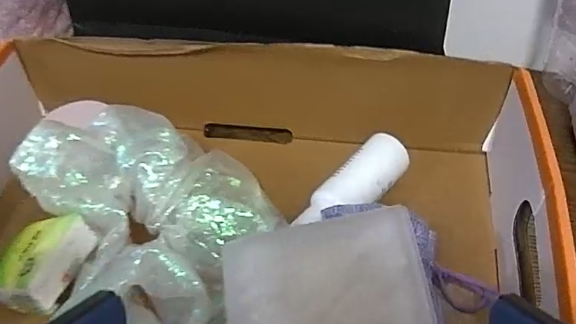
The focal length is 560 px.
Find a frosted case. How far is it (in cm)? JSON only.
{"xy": [330, 291], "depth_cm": 22.4}
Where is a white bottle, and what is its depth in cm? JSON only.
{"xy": [365, 175], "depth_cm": 30.5}
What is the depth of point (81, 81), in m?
0.356
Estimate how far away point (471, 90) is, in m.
0.320
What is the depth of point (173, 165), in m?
0.266
